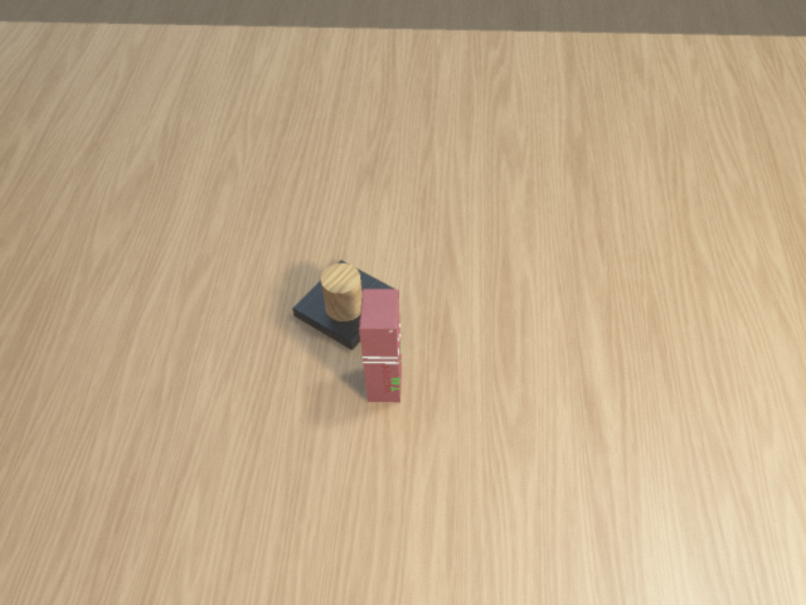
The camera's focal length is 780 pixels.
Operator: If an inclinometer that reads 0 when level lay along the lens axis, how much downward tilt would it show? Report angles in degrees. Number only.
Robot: 52
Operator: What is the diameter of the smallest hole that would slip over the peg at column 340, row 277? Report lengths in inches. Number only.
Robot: 1.1
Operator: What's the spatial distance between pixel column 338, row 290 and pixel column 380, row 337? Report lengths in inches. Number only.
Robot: 3.3
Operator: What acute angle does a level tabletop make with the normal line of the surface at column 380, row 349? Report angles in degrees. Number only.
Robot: 0
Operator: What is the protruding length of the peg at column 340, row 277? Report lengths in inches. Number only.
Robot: 1.4
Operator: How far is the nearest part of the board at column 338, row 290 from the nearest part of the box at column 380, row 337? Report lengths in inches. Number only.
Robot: 0.8
